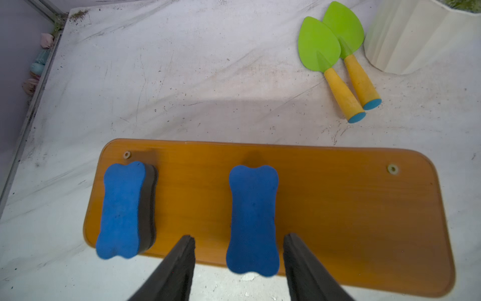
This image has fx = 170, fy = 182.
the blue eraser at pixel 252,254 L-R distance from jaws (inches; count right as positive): 0.4
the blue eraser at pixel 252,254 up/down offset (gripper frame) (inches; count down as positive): 1.0
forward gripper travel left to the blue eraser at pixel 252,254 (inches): 0.4
